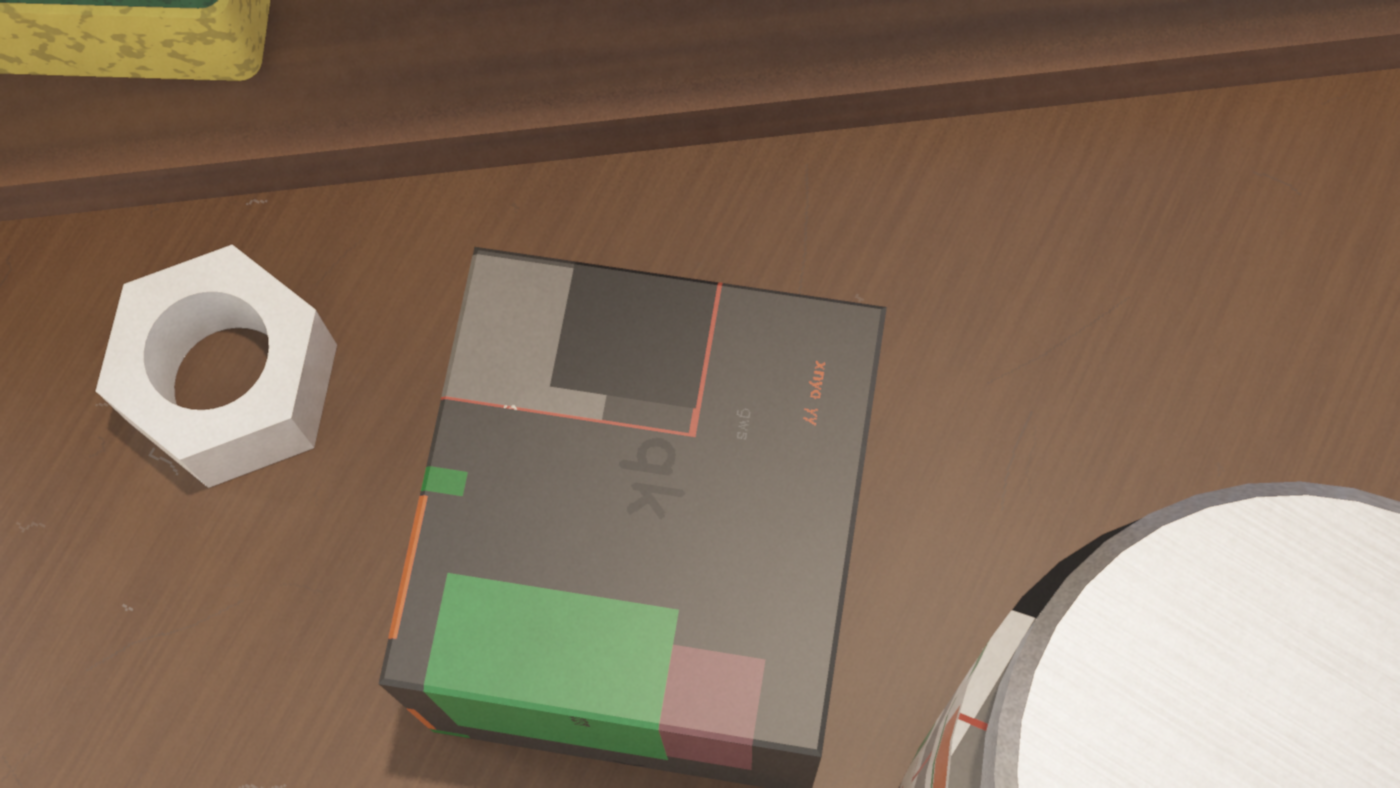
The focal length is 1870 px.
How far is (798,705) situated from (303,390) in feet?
0.34

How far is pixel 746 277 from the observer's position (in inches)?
12.62

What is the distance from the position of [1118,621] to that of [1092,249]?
5.81 inches

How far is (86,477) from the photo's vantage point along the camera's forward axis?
312 mm

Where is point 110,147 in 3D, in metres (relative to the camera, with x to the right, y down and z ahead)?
(-0.100, -0.042, 0.317)

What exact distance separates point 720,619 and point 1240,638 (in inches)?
3.42

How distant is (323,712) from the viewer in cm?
29.9

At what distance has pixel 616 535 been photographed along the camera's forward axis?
0.26m

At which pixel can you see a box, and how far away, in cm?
[638,519], 25.8 cm

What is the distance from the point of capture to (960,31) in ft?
1.05

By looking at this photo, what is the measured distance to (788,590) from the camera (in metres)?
0.25

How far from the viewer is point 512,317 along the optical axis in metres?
0.27

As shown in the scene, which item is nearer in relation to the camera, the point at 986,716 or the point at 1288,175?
the point at 986,716

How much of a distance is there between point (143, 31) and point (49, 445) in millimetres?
71

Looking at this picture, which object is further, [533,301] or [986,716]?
[533,301]

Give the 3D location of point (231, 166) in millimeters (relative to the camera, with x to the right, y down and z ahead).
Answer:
(-80, -39, 317)

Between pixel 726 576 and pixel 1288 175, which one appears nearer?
pixel 726 576

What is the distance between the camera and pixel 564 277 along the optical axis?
10.60 inches
